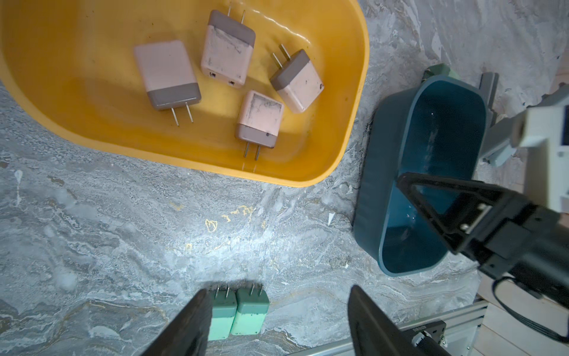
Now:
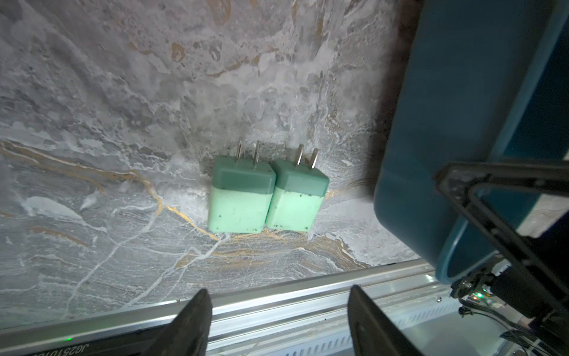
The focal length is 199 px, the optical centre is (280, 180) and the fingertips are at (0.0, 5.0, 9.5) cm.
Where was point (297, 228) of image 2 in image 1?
[251, 333]
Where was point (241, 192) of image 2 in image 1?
[216, 318]
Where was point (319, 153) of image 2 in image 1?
[266, 282]
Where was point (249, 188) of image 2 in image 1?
[221, 315]
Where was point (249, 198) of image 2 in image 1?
[221, 320]
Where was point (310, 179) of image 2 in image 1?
[257, 305]
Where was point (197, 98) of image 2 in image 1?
[196, 264]
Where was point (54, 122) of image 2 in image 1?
[119, 287]
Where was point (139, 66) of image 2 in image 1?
[168, 255]
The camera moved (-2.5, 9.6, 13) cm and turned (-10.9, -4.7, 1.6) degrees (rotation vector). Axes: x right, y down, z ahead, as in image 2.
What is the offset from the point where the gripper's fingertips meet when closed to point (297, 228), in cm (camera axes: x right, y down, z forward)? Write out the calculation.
Same point in image 1: (251, 333)
Lens distortion: small, but non-square pixels can throw off triangulation
Estimated depth ≈ 15.4 cm
Right of the camera ≈ 1.4 cm
Down from the camera ≈ 3.5 cm
Offset = (right, down, depth) - fingertips = (1.4, 3.5, 15.4) - (0.0, 5.0, 9.5) = (1.4, -1.5, 5.9) cm
Between the fingers? no
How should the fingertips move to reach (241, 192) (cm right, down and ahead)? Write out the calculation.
Same point in image 1: (216, 318)
Lens distortion: small, but non-square pixels can throw off triangulation
Estimated depth ≈ 12.8 cm
Right of the camera = (x - centre x) × depth / focal length = (241 - 280) × 12.8 / 199 = -2.5 cm
Down from the camera = (y - centre y) × depth / focal length = (192 - 180) × 12.8 / 199 = 0.8 cm
Offset = (right, down, depth) - fingertips = (-2.5, 0.8, 12.8) - (0.0, 5.0, 9.5) = (-2.5, -4.2, 3.3) cm
Between the fingers? no
